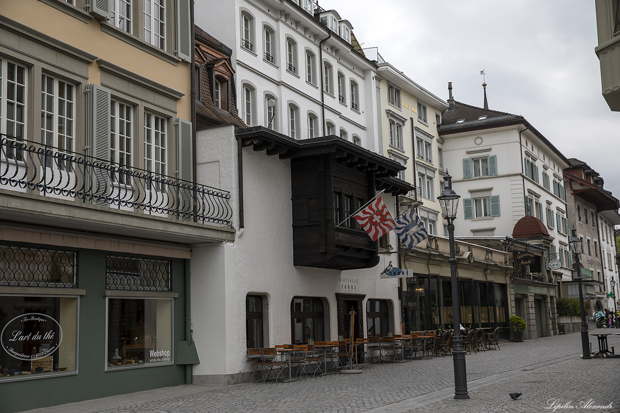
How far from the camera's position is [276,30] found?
1088 inches

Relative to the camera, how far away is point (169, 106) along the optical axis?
17875mm

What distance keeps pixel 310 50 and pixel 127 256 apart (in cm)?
1597

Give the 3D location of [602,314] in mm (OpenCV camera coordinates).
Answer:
(22891, 8466, 56188)

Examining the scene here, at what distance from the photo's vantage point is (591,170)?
69.0 m

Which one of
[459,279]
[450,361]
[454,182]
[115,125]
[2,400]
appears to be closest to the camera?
[2,400]

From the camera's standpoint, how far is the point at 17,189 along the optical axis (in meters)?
13.4

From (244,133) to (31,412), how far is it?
874cm

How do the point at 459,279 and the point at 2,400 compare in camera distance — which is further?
the point at 459,279

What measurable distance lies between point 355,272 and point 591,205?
54082 mm

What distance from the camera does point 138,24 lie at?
17.0 meters

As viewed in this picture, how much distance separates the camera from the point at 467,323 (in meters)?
36.2

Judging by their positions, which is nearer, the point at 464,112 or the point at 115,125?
the point at 115,125

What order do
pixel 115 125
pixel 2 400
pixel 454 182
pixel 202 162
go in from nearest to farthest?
pixel 2 400
pixel 115 125
pixel 202 162
pixel 454 182

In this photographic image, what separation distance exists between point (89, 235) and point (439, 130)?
36600mm

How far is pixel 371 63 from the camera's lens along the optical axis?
114 ft

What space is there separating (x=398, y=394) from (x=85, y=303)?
6882 mm

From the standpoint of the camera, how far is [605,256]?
242ft

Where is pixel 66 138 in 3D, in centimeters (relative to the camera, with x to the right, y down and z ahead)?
(-501, -141, 1477)

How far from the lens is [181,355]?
17828 mm

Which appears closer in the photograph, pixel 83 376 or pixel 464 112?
pixel 83 376

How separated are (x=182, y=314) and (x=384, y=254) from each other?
10850 mm

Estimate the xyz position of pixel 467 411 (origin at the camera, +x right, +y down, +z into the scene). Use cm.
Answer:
(267, 348, 1212)
